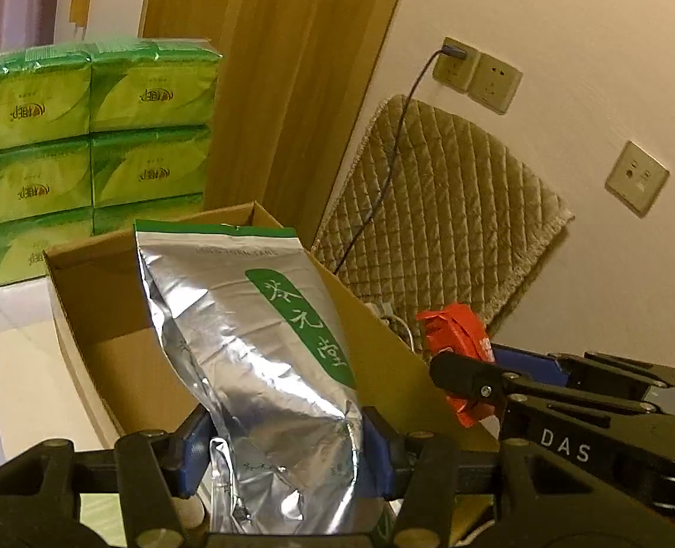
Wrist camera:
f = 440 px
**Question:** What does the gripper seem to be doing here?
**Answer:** It seems to be moving a bag into or out of a box.

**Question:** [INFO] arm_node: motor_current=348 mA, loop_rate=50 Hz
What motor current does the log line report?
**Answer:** The log line reports a motor current of 348 mA.

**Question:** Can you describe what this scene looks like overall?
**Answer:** A black gripper is in the foreground with a shiny foil bag between its fingers, above an open cardboard box. Green packs wrapped in plastic are stacked on the left, and a quilted mat leans against a pale wall on the right. The wall has several outlets, one with a dark cable plugged in.

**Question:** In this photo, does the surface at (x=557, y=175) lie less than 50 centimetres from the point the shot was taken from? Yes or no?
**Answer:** No

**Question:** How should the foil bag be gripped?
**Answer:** Grip it gently but firmly around the middle, since the soft packaging can crumple or tear.

